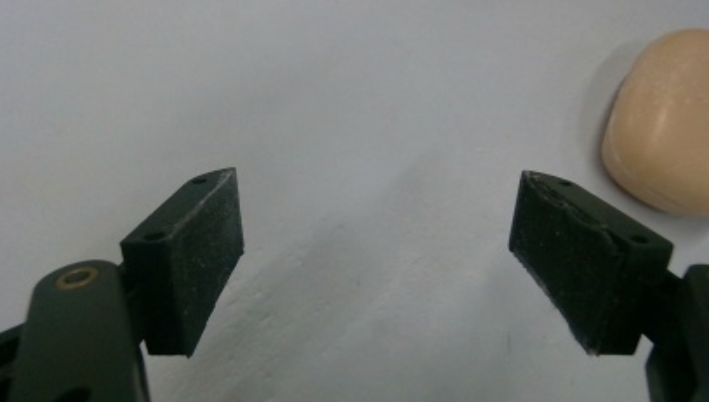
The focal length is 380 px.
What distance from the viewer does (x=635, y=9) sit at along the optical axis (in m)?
0.199

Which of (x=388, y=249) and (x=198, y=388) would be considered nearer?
(x=198, y=388)

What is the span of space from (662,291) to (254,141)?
13.5 centimetres

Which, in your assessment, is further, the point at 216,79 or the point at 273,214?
the point at 216,79

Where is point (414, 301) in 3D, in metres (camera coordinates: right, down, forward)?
(0.021, 0.035, 0.132)

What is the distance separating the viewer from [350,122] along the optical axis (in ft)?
0.525

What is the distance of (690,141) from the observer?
0.470 ft

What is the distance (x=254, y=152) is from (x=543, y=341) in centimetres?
12.7

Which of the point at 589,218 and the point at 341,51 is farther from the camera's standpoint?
the point at 341,51

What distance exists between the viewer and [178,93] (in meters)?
0.159

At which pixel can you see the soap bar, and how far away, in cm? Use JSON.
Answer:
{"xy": [666, 124], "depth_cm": 14.6}

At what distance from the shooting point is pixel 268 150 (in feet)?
0.499

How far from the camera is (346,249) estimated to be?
0.453 ft

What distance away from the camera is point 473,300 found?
13.4cm

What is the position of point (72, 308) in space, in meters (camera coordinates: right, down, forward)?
(-0.047, 0.018, 0.062)

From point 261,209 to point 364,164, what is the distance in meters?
0.044

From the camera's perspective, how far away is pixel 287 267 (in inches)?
5.27
